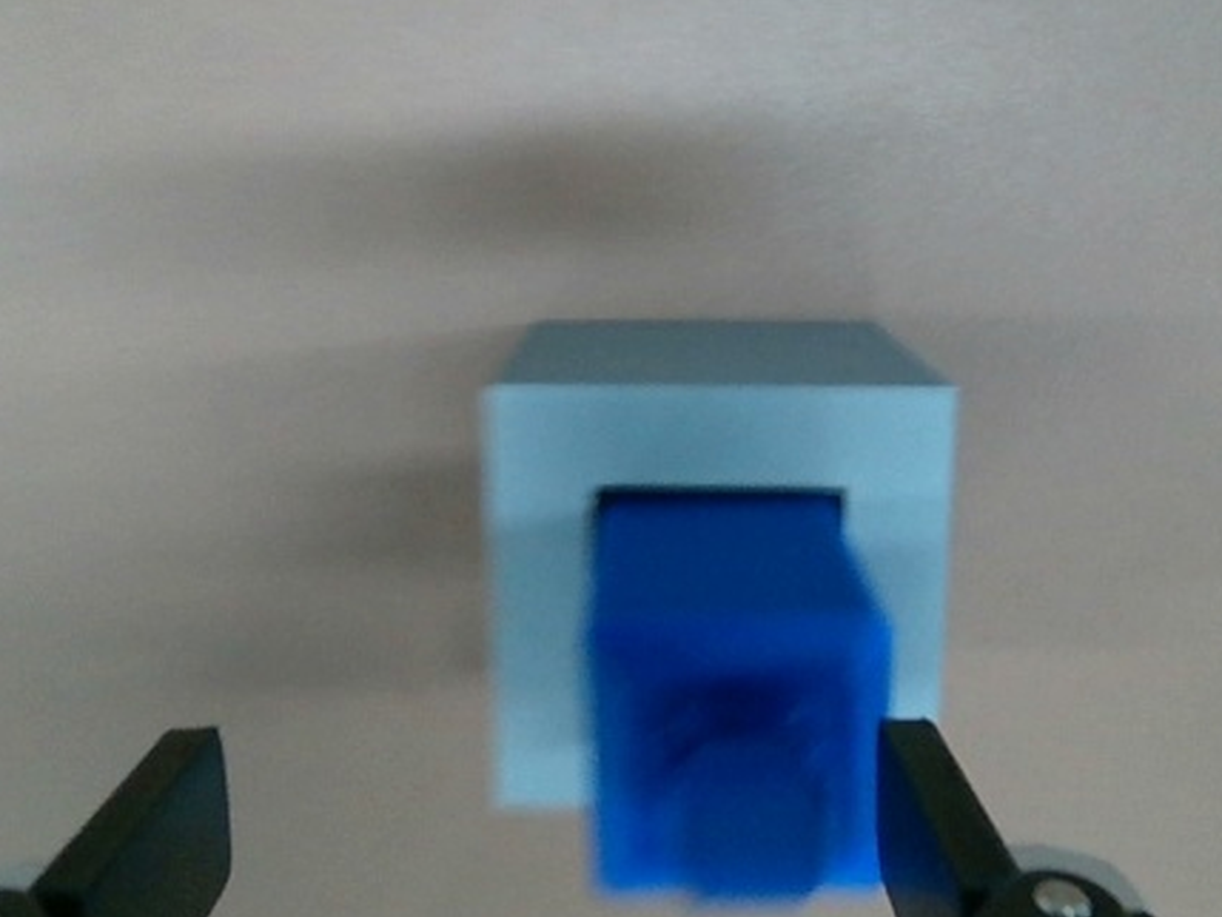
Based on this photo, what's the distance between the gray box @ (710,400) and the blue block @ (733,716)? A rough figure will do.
approximately 65 millimetres

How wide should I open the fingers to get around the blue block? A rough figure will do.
approximately 46 millimetres

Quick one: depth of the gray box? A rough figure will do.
approximately 215 millimetres

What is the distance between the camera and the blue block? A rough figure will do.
approximately 170 millimetres

